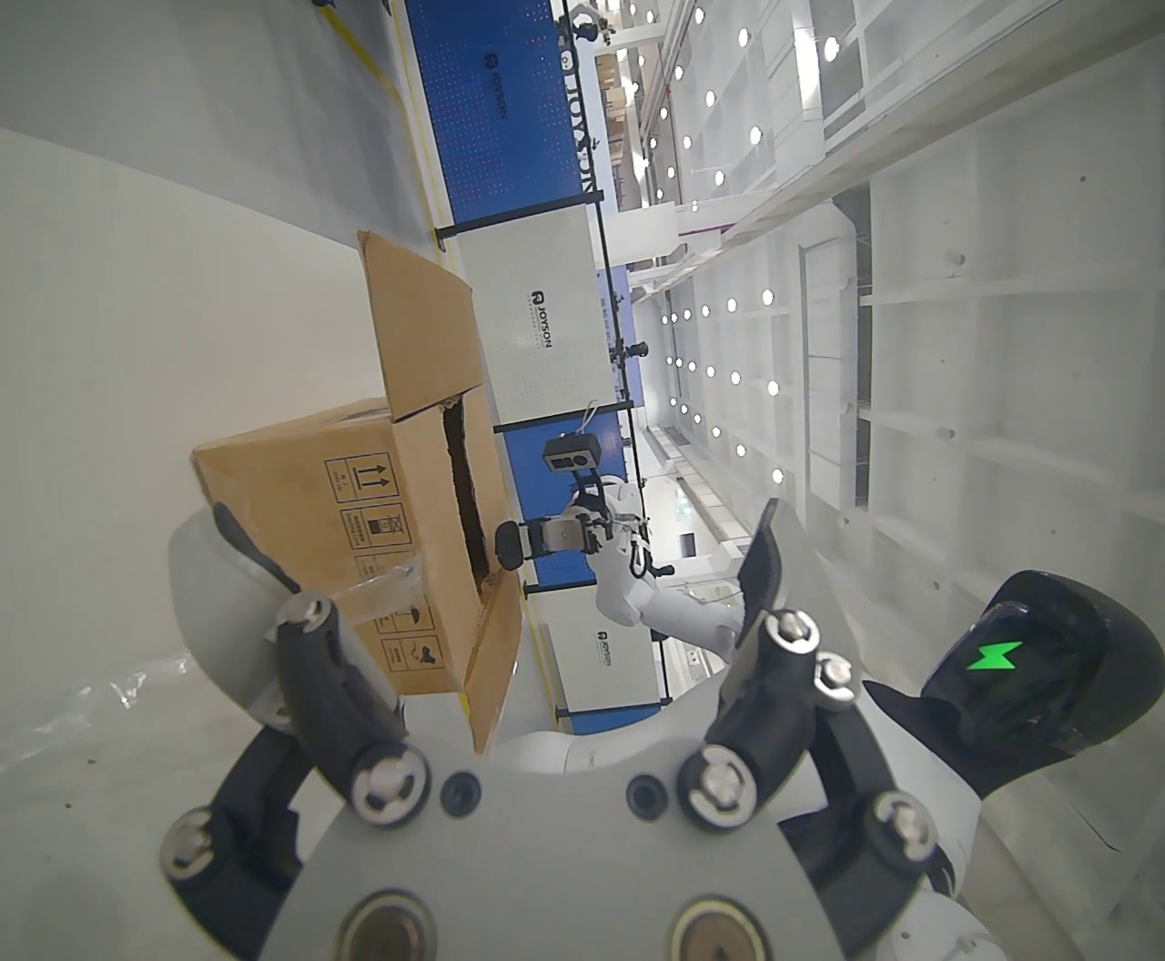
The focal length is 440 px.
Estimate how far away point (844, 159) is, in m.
3.80
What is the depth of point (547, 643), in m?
4.04
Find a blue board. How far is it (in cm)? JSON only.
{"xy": [491, 65], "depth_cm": 259.7}
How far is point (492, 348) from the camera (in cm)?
316.9
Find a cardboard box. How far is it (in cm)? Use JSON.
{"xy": [346, 491], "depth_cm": 31.0}
